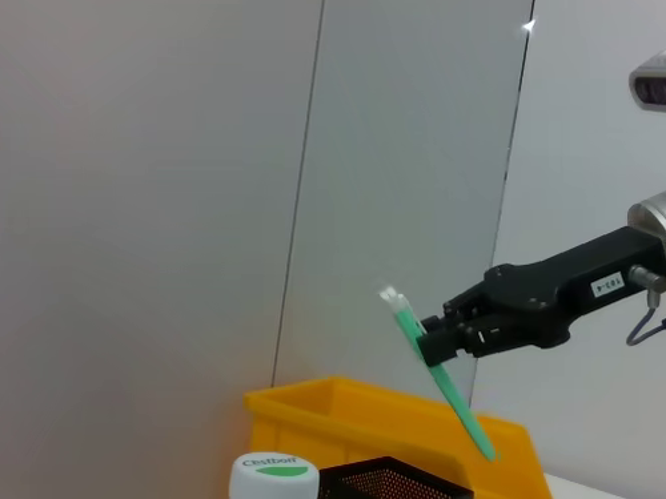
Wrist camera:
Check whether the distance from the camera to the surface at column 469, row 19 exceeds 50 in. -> No.
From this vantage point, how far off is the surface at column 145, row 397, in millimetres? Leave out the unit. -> 576
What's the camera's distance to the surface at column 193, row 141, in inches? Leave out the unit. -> 22.8
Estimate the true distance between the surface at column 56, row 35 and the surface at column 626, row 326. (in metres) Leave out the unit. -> 0.715
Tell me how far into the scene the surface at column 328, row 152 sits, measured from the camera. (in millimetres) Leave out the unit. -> 714
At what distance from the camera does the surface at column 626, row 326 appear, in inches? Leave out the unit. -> 37.1
